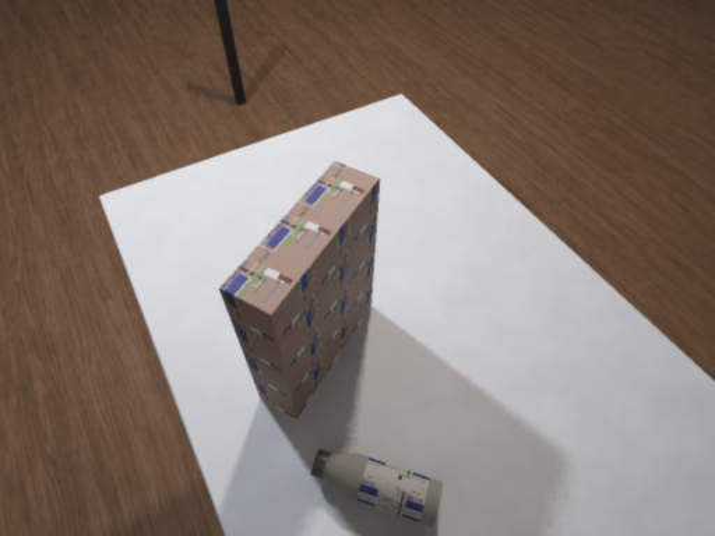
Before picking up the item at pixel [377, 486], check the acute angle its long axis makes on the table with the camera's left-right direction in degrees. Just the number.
18
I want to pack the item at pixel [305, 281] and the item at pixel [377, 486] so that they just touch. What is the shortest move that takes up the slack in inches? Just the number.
2.1
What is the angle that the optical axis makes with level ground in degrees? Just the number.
53
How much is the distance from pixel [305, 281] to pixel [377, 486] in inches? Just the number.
9.6
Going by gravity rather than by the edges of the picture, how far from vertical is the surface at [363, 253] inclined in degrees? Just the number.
0
